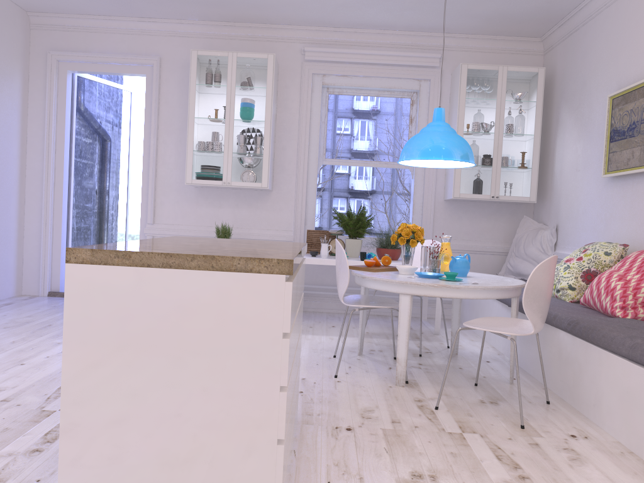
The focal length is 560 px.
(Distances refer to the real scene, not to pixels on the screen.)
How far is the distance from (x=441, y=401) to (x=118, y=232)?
4959 millimetres

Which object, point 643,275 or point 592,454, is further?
point 643,275

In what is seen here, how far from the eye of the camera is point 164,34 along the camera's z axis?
5.78 meters

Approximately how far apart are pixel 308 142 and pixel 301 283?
3.74 metres

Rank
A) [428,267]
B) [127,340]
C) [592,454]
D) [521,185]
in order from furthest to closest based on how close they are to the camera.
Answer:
[521,185]
[428,267]
[592,454]
[127,340]

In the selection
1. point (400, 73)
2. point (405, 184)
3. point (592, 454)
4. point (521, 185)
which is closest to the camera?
point (592, 454)

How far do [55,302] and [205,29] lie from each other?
124 inches

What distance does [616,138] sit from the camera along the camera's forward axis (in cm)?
411

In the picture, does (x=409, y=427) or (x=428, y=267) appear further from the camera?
(x=428, y=267)

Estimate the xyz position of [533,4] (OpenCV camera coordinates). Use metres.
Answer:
(1.85, -2.07, 4.87)

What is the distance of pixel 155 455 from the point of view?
1618 mm

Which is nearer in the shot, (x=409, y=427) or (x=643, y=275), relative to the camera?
(x=409, y=427)

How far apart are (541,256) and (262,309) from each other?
4314mm

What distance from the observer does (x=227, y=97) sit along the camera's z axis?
213 inches

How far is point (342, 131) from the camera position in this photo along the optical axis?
596cm

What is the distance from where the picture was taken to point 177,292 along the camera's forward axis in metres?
1.60

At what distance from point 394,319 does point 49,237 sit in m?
3.70

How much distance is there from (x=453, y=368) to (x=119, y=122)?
496cm

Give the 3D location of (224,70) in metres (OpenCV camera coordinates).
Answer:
(-0.94, -1.66, 5.41)

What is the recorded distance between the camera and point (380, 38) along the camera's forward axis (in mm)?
5763

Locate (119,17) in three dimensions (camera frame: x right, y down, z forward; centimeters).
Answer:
(-208, -230, 571)

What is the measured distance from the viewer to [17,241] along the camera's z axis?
227 inches

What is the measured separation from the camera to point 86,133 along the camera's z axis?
626 centimetres
